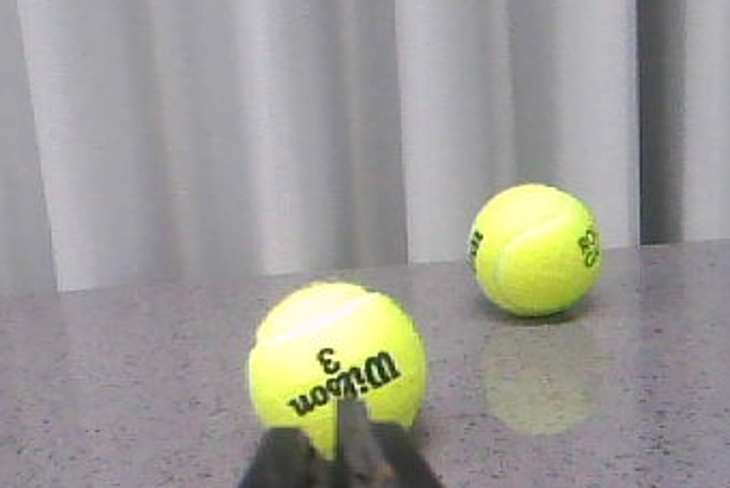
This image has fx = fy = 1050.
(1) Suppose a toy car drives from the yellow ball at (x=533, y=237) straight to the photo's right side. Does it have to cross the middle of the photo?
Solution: No
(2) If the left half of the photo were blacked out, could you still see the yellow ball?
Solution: Yes
